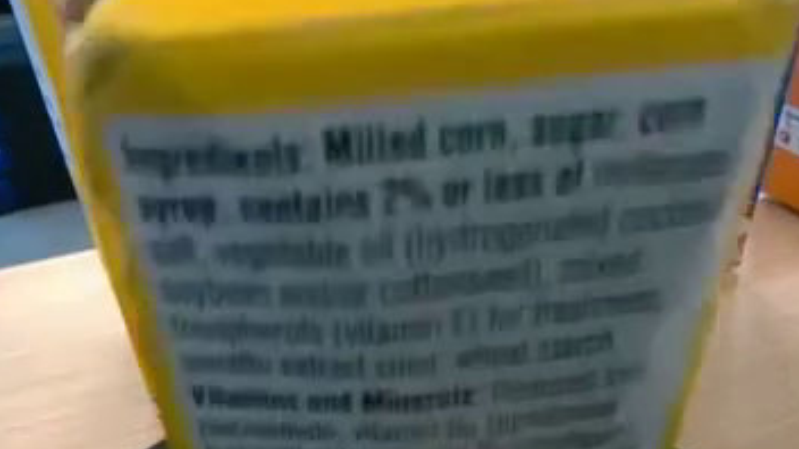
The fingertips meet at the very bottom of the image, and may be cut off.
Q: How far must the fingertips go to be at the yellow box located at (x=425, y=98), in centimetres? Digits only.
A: 7.3
